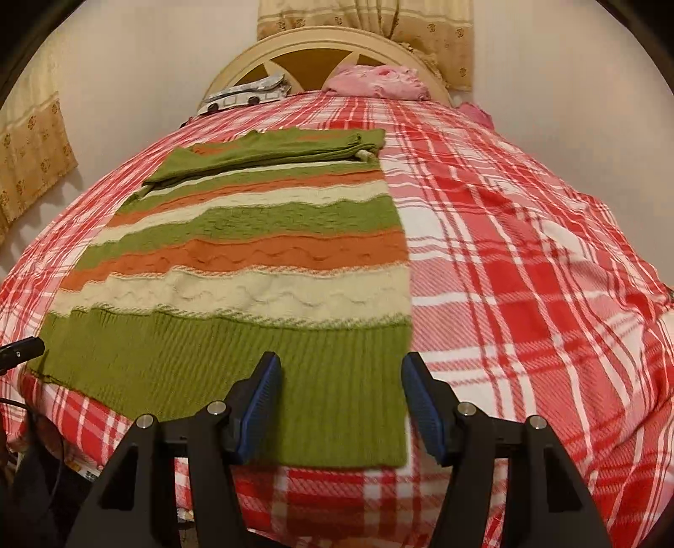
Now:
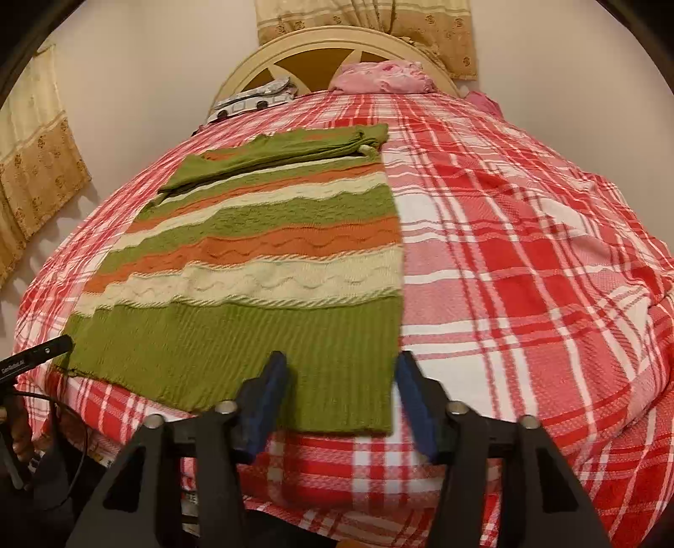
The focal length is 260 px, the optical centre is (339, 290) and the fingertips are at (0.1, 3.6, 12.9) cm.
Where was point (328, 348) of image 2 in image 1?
[334, 376]
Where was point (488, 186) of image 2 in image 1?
[489, 204]
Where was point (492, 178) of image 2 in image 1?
[493, 194]
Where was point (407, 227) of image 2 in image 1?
[412, 243]
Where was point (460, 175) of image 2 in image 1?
[462, 190]
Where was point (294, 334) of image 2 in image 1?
[294, 357]
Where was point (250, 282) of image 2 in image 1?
[243, 295]
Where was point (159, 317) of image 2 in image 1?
[140, 327]
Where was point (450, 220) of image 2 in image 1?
[455, 238]
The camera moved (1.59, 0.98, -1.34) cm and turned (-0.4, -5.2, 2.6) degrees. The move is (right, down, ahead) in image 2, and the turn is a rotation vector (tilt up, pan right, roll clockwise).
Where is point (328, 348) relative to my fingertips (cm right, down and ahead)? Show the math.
Match in image 1: (334, 376)
Lens distortion: small
With the camera's turn undone = (334, 376) rotated by (0.4, 5.2, -2.6) degrees = (361, 374)
Disparity in x = 361 - 328 = 33 px
Pixels from centre = 361 - 339 = 22 px
Depth = (focal length * move right - pixels from centre * move ahead) / disparity = (260 * 1.59 - 22 * (-1.34)) / 33 = (413.4 - (-29.48)) / 33 = 442.88 / 33 = 13.4 cm
Right of the camera = (x - centre x) * depth / focal length = (328 - 339) * 13.4 / 260 = -0.6 cm
Down from the camera = (y - centre y) * depth / focal length = (348 - 290) * 13.4 / 260 = 3.0 cm
From the fingertips = (right, down, depth) - fingertips = (-0.6, 3.0, 13.4) - (0.1, 3.6, 12.9) = (-0.7, -0.6, 0.5) cm
If I closed now, would that point be between the fingertips? maybe
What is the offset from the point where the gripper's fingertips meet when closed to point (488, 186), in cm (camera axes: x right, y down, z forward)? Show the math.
Match in image 1: (489, 204)
Lens distortion: noticeable, but triangulation still works here
With the camera's turn undone = (489, 204) rotated by (0.4, 5.2, -2.6) degrees = (518, 189)
Disparity in x = 518 - 488 = 30 px
Pixels from centre = 518 - 339 = 179 px
Depth = (focal length * move right - pixels from centre * move ahead) / disparity = (260 * 1.59 - 179 * (-1.34)) / 30 = (413.4 - (-239.86)) / 30 = 653.26 / 30 = 21.8 cm
Right of the camera ~ 15.1 cm
Down from the camera ~ -10.6 cm
From the fingertips = (right, down, depth) - fingertips = (15.1, -10.6, 21.8) - (0.1, 3.6, 12.9) = (15.0, -14.2, 8.9) cm
If I closed now, would that point be between the fingertips? no
